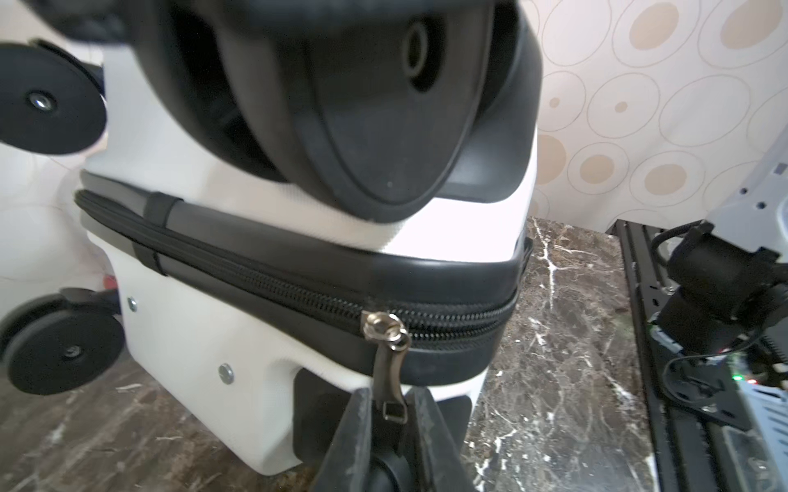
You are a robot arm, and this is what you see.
(1) 2in forward along the gripper axis — would that still leave it short of the caster at (64, 318)?
Solution: Yes
(2) Figure out whether the caster at (64, 318) lies left or right of the hand.
Solution: Hmm, left.
